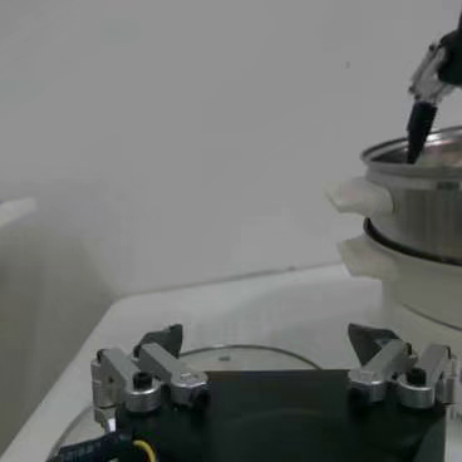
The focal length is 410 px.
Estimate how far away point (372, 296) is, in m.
0.58
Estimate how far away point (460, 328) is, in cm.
31.6
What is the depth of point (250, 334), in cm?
54.5
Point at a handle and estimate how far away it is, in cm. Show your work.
Location: (357, 196)
Endpoints: (327, 196), (391, 196)
Size in pixels = 391 - 327 = 64 px
Actual size: about 5.8 cm
Distance = focal length * actual size / size in pixels = 410 * 5.8 / 64 = 37.2 cm
